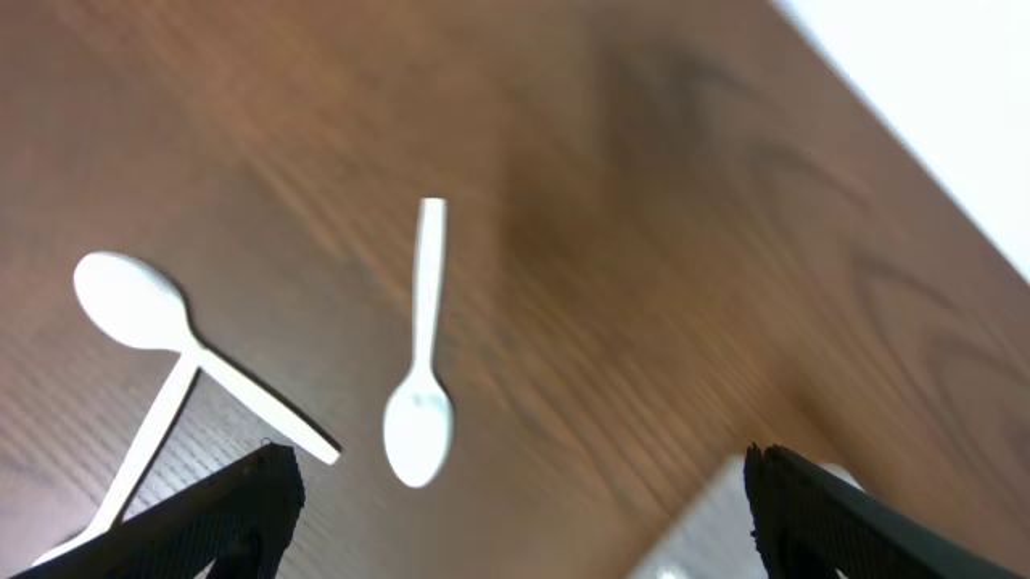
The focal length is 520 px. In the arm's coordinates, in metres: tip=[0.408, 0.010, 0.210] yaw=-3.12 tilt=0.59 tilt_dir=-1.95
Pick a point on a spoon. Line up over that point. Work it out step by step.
Spoon: at (416, 417)
Where the gripper would land: (422, 375)
Error right in the picture ≈ -0.003 m
Error up in the picture ≈ -0.024 m
Picture right, in the arm's axes = (cos(yaw), sin(yaw)) = (cos(-3.12), sin(-3.12)) = (-1.000, -0.022)
Picture up, in the arm's axes = (-sin(yaw), cos(yaw)) = (0.022, -1.000)
Move = error right × picture right + error up × picture up = -0.003 × (-1.000, -0.022) + (-0.024) × (0.022, -1.000) = (0.002, 0.024) m
Target = tip + move = (0.408, 0.010) + (0.002, 0.024) = (0.410, 0.034) m
Distance to move = √(0.002² + 0.024²) = 0.024 m
Lined up before moving (within 0.02 m)? 0.024 ≥ 0.02, so no
